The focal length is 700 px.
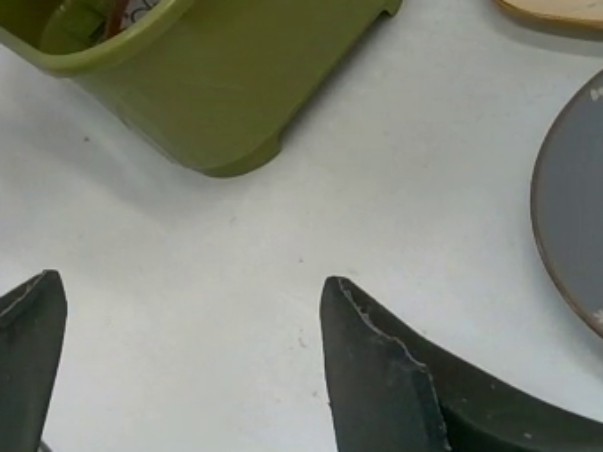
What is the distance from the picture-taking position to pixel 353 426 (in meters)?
0.119

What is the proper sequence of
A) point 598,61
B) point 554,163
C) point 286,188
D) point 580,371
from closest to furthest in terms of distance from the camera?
point 580,371 < point 554,163 < point 598,61 < point 286,188

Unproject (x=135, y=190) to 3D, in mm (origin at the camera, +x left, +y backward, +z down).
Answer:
(136, -555, -29)

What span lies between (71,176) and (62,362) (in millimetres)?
179

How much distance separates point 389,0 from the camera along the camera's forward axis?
503 millimetres

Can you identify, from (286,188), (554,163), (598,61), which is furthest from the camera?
(286,188)

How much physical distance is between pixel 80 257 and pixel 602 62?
1.292 feet

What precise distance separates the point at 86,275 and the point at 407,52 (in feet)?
0.968

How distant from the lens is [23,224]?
59.6cm

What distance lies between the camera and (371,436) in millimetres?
107

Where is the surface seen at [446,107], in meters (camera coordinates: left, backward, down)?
(-0.094, -0.470, -0.079)

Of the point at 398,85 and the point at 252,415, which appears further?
the point at 398,85

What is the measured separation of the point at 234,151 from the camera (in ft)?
1.556

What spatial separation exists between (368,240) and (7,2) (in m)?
0.429

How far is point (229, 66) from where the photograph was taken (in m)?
0.418

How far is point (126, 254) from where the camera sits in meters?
0.525

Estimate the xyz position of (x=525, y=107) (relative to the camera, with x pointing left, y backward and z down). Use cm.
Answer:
(-13.7, -44.6, -7.4)

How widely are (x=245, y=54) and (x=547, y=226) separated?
0.197 meters

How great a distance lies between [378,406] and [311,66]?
1.286 ft

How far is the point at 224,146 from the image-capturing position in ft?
1.524

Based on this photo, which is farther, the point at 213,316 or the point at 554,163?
the point at 213,316

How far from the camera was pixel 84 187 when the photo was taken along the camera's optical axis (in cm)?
58.5

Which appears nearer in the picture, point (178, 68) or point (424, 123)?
point (178, 68)
